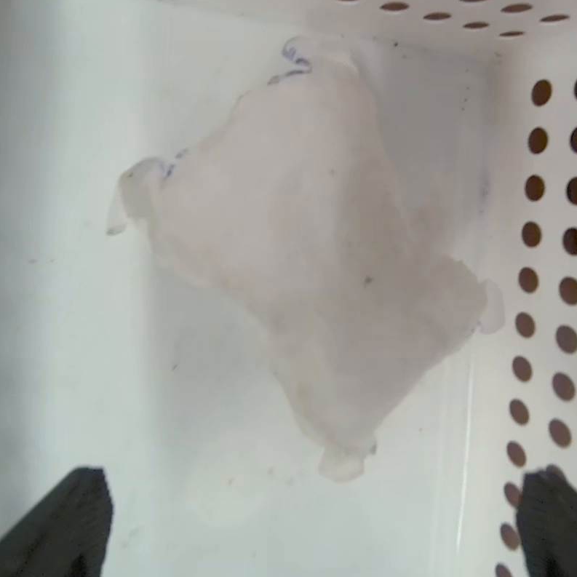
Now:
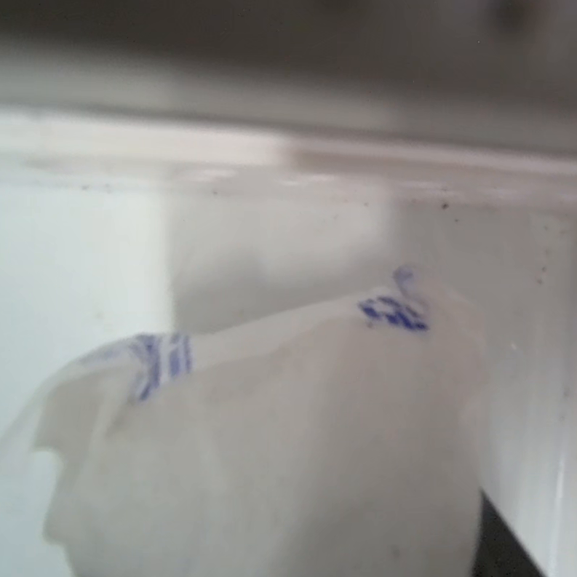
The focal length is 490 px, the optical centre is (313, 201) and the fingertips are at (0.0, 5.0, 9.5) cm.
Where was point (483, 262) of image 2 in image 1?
[417, 86]
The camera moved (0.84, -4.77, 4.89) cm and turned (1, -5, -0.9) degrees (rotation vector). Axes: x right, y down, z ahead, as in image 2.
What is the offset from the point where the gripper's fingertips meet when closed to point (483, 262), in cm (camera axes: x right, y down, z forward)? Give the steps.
Same point in image 1: (417, 86)
Lens distortion: small, but non-square pixels can throw off triangulation
Estimated depth ~ 12.0 cm
Right of the camera = (x - centre x) * depth / focal length = (483 - 313) * 12.0 / 490 = 4.2 cm
Down from the camera = (y - centre y) * depth / focal length = (262 - 201) * 12.0 / 490 = 1.5 cm
From the fingertips = (right, down, depth) - fingertips = (4.2, 1.5, 12.0) - (0.0, 5.0, 9.5) = (4.2, -3.5, 2.5) cm
Between the fingers? no
